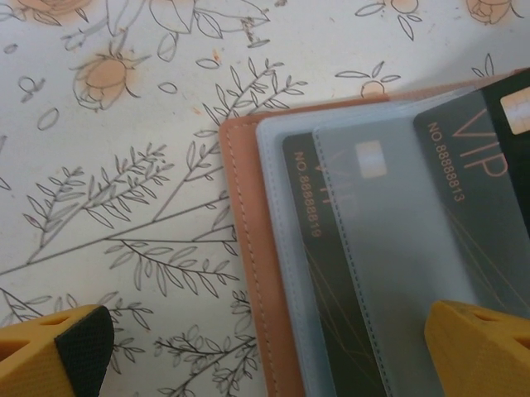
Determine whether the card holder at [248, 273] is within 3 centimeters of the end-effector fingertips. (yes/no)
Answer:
Yes
